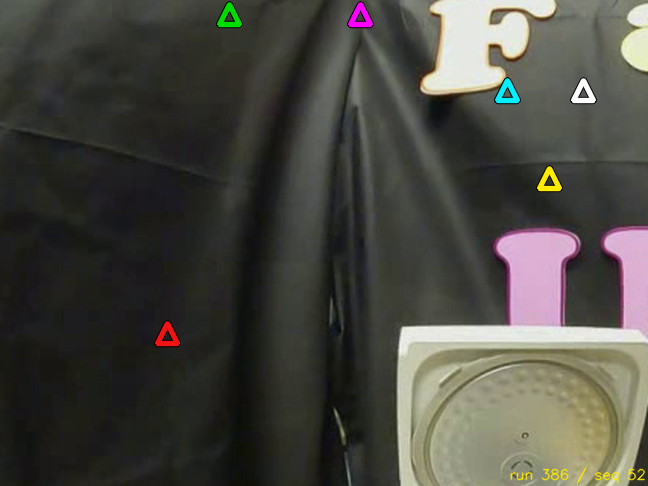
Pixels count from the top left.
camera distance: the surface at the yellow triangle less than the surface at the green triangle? no
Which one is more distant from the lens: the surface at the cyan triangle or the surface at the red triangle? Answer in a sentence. As for the surface at the cyan triangle and the surface at the red triangle, the farther away is the surface at the cyan triangle.
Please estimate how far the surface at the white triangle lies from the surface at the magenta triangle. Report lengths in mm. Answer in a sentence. The surface at the white triangle and the surface at the magenta triangle sit about 611 millimeters from each other.
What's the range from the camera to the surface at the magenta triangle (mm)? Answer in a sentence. The image puts the surface at the magenta triangle at a depth of 1127 millimeters.
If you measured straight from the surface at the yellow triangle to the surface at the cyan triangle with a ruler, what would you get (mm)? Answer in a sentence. Measured in 3D, the distance from the surface at the yellow triangle to the surface at the cyan triangle is 248 millimeters.
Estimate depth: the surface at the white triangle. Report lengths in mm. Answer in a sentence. The camera is separated from the surface at the white triangle by 813 millimeters.
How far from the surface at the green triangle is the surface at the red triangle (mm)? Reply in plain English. Straight-line distance, the surface at the red triangle to the surface at the green triangle: 537 millimeters.
